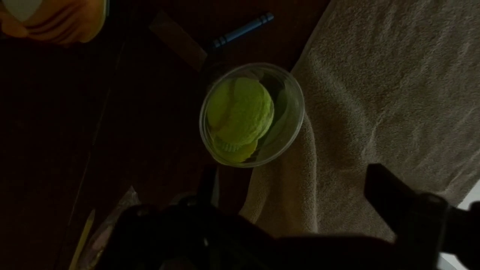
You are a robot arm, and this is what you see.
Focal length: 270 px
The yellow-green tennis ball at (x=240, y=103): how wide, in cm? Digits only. 6.0
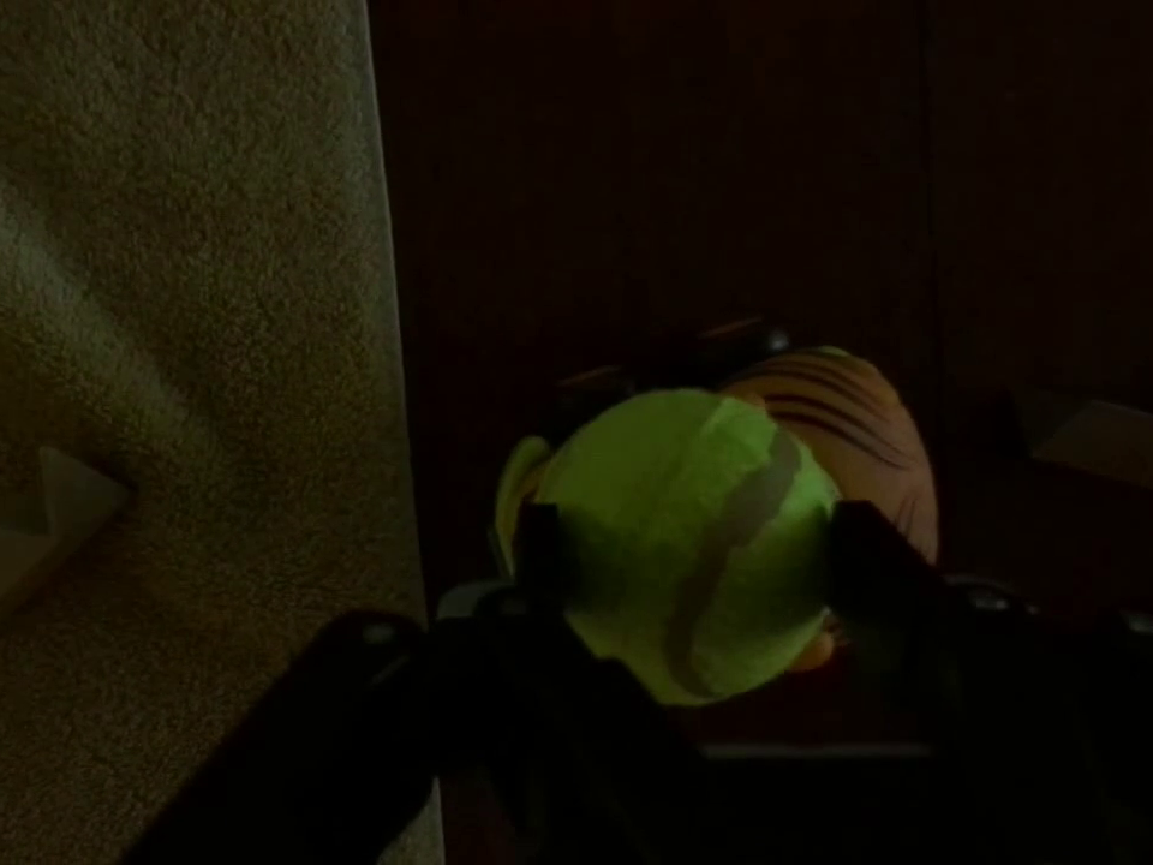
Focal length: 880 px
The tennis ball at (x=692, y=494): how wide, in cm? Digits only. 4.9
